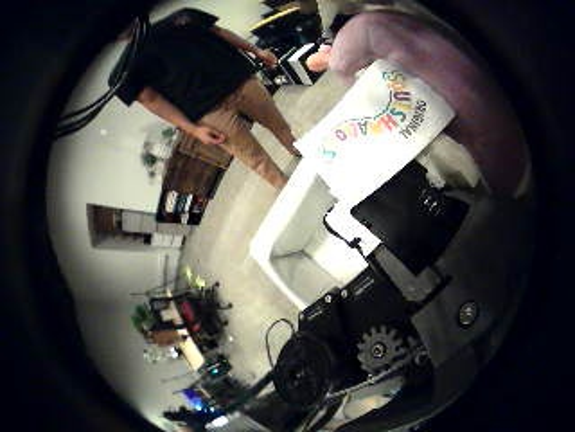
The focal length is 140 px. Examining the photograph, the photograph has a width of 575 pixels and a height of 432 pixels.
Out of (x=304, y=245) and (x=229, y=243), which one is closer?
(x=304, y=245)

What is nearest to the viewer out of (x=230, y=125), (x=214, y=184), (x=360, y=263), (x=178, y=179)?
(x=360, y=263)

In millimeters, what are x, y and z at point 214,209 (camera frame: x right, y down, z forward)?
(-1141, -42, 2038)

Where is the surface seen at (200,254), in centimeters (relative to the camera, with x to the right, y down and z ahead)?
(-154.0, 76.3, 214.8)

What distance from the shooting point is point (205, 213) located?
2196 millimetres

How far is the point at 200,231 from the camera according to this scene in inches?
87.79

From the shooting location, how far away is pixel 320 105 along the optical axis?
1264 millimetres

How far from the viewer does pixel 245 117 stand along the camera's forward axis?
1.632m

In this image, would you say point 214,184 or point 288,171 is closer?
point 288,171

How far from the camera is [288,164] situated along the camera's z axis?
138.3 centimetres

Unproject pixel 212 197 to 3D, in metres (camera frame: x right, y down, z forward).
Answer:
(-1.228, -0.257, 2.124)

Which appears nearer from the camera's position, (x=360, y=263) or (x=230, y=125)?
(x=360, y=263)

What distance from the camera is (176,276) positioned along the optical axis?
2.681 metres

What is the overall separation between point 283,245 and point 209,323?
2.412m

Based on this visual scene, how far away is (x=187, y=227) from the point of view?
2382mm

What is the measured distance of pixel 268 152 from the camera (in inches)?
61.20

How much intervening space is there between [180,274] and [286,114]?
13.165ft

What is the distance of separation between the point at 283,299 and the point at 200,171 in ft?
6.652

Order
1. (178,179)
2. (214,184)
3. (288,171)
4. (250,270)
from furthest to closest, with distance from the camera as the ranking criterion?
1. (214,184)
2. (178,179)
3. (250,270)
4. (288,171)

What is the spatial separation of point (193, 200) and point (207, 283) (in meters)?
1.437

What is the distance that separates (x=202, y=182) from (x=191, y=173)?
234mm

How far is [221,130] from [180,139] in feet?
4.114

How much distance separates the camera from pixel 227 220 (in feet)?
5.959
